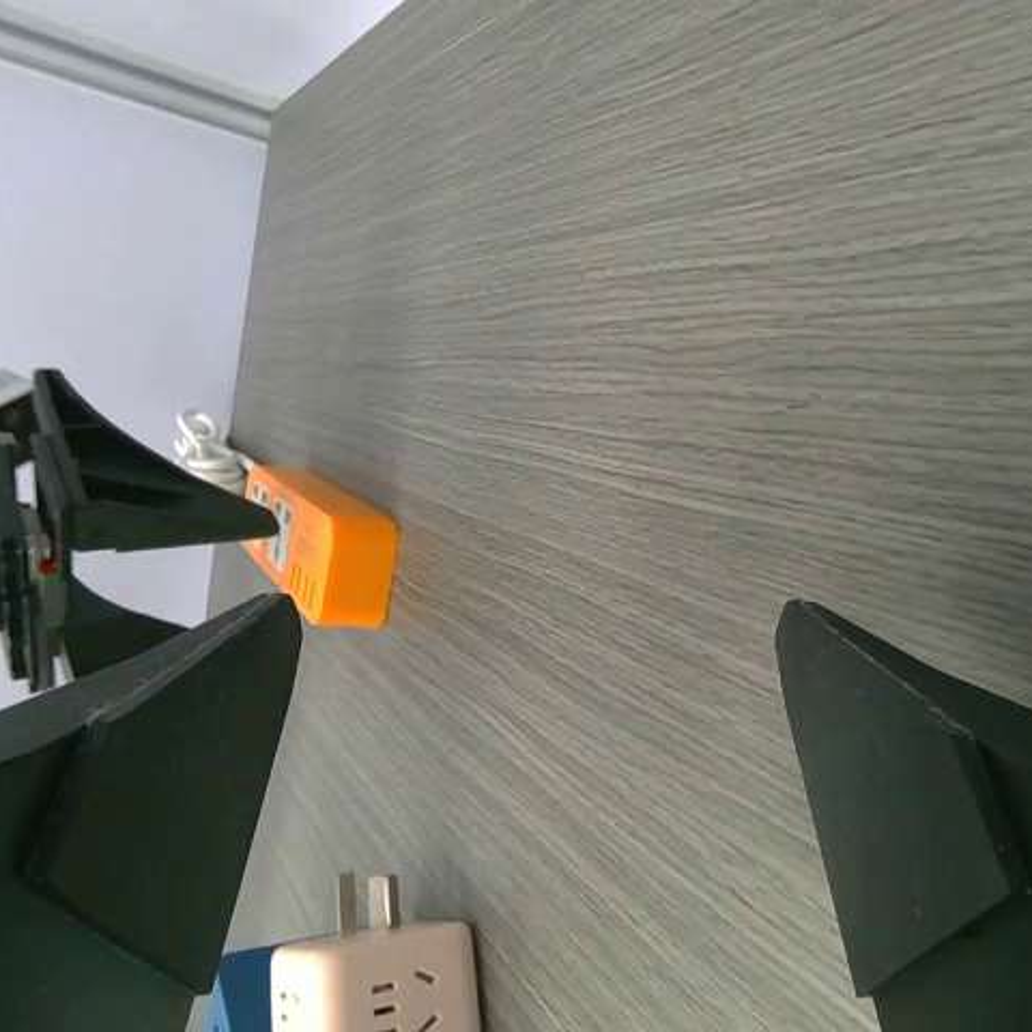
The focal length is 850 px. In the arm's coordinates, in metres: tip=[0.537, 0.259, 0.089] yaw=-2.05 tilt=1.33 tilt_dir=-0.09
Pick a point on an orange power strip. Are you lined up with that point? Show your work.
Orange power strip: at (334, 549)
Going straight down, the gripper lands at: (789, 638)
Gap right in the image ≈ -0.215 m
Gap up in the image ≈ 0.052 m
Image right, in the arm's axes = (cos(yaw), sin(yaw)) = (cos(-2.05), sin(-2.05)) = (-0.461, -0.887)
Image up, in the arm's axes = (-sin(yaw), cos(yaw)) = (0.887, -0.461)
Move = gap right × image right + gap up × image up = -0.215 × (-0.461, -0.887) + 0.052 × (0.887, -0.461) = (0.145, 0.167) m
New position = tip + move = (0.537, 0.259) + (0.145, 0.167) = (0.682, 0.426) m
Length of the move = √(0.145² + 0.167²) = 0.221 m
Lined up (within 0.02 m)? 0.221 ≥ 0.02, so no
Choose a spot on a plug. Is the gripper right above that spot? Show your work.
Plug: at (390, 977)
Going straight down, the gripper lands at: (789, 638)
Gap right in the image ≈ -0.144 m
Gap up in the image ≈ -0.098 m
Image right, in the arm's axes = (cos(yaw), sin(yaw)) = (cos(-2.05), sin(-2.05)) = (-0.461, -0.887)
Image up, in the arm's axes = (-sin(yaw), cos(yaw)) = (0.887, -0.461)
Move = gap right × image right + gap up × image up = -0.144 × (-0.461, -0.887) + (-0.098) × (0.887, -0.461) = (-0.021, 0.173) m
New position = tip + move = (0.537, 0.259) + (-0.021, 0.173) = (0.516, 0.432) m
Length of the move = √((-0.021)² + 0.173²) = 0.174 m
Lined up (within 0.02 m)? 0.174 ≥ 0.02, so no
